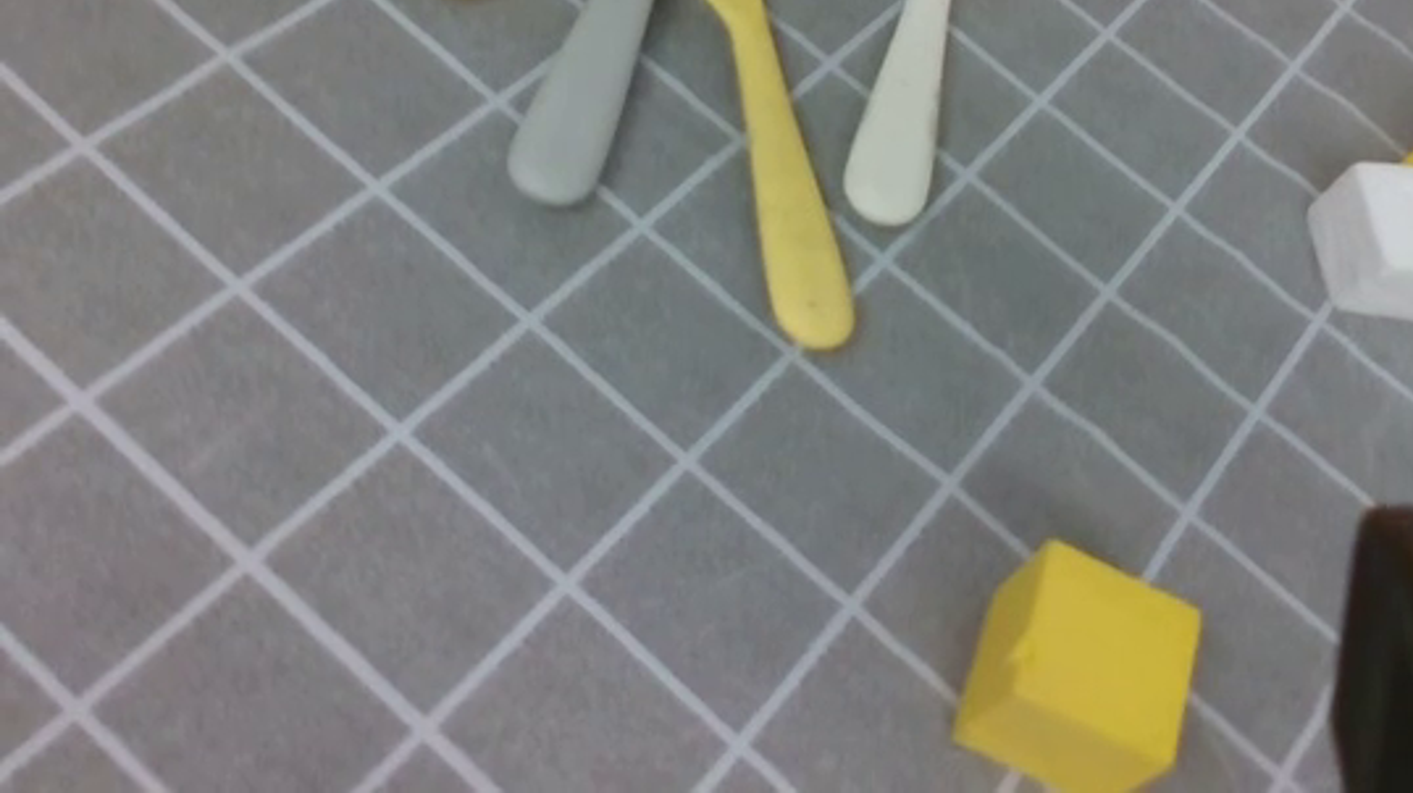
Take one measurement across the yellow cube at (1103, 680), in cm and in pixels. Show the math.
Physical span ≈ 4.7 cm
Edges: (978, 639), (1185, 708)
Span in the image = sqrt((1185 - 978)^2 + (708 - 639)^2) = 218 px
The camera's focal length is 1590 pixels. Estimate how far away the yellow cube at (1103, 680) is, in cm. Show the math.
Distance = focal length * physical span / span in the image = 1590 * 4.7 / 218 = 34.3 cm
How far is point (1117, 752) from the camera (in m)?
0.322
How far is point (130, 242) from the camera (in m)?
0.350
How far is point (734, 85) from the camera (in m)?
0.425
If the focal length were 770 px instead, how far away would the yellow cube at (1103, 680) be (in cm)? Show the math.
Distance = focal length * physical span / span in the image = 770 * 4.7 / 218 = 16.6 cm
